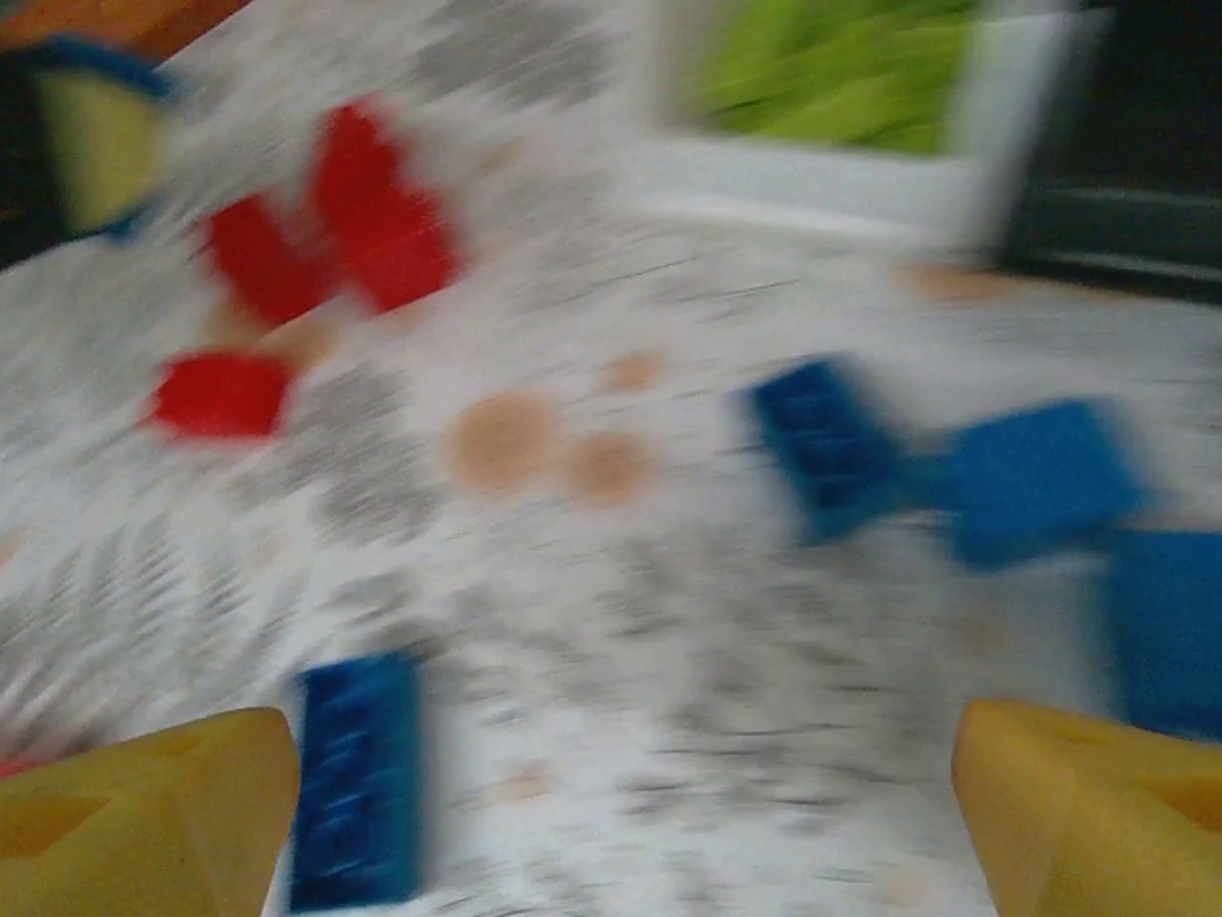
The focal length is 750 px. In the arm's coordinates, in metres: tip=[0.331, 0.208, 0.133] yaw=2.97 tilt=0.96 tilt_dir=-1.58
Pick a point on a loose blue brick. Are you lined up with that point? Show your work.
Loose blue brick: at (359, 782)
Where the gripper would land if it went straight down: (729, 805)
Error right in the picture ≈ -0.099 m
Error up in the picture ≈ 0.007 m
Picture right, in the arm's axes = (cos(yaw), sin(yaw)) = (cos(2.97), sin(2.97)) = (-0.985, 0.171)
Picture up, in the arm's axes = (-sin(yaw), cos(yaw)) = (-0.171, -0.985)
Move = error right × picture right + error up × picture up = -0.099 × (-0.985, 0.171) + 0.007 × (-0.171, -0.985) = (0.096, -0.024) m
New position = tip + move = (0.331, 0.208) + (0.096, -0.024) = (0.427, 0.184) m
Distance to move = √(0.096² + (-0.024)²) = 0.099 m
Lined up (within 0.02 m)? 0.099 ≥ 0.02, so no
